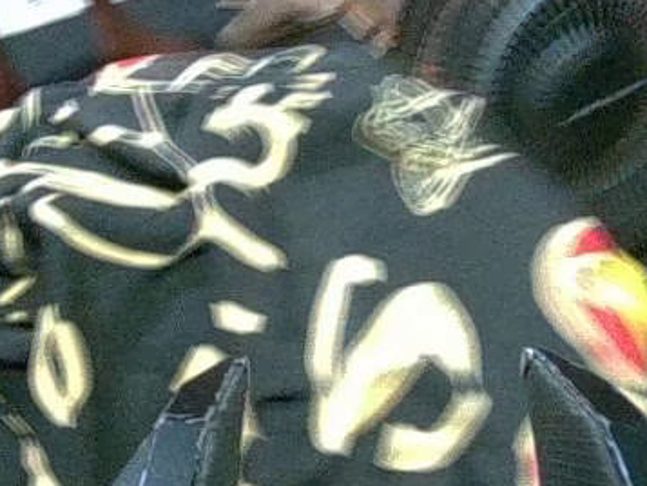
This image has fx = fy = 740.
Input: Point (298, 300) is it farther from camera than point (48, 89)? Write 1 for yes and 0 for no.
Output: 0
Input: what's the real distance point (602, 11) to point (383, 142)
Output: 39.9 cm
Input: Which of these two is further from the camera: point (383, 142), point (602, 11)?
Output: point (602, 11)
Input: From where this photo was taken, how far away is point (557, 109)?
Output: 56.1 cm
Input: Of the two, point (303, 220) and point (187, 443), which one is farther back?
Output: point (303, 220)
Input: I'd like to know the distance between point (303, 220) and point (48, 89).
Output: 8.7 cm
